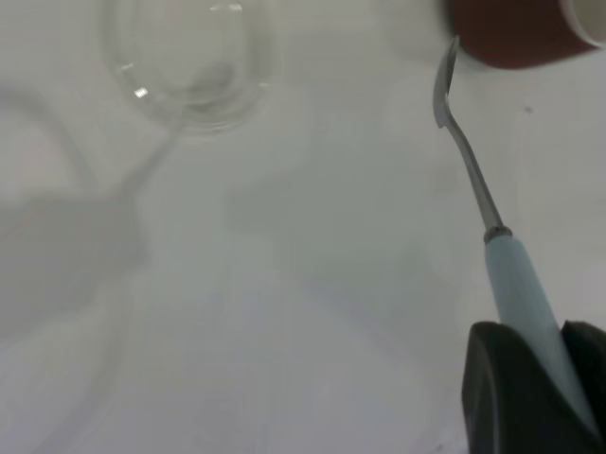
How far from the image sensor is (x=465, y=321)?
17.45 inches

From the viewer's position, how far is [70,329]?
292mm

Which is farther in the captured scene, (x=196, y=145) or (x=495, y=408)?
(x=196, y=145)

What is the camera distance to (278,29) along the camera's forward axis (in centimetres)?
33.2

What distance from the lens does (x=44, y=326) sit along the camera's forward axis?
0.285 meters

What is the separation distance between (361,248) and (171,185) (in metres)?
0.134

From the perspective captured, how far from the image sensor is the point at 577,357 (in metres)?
0.115

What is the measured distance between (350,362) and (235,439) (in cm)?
9.0

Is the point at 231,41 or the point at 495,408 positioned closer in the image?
the point at 495,408

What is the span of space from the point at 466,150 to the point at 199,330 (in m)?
0.230

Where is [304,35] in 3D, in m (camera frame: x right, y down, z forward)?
(-0.003, -0.116, 0.341)

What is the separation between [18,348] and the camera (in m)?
0.281

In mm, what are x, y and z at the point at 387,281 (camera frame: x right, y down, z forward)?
(54, 33, 397)

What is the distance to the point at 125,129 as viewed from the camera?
294 millimetres

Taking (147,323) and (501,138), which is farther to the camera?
(501,138)

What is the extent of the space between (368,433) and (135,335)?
185 mm

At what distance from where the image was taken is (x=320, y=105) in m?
0.353

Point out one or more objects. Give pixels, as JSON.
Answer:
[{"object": "blue spoon", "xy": [516, 284]}]
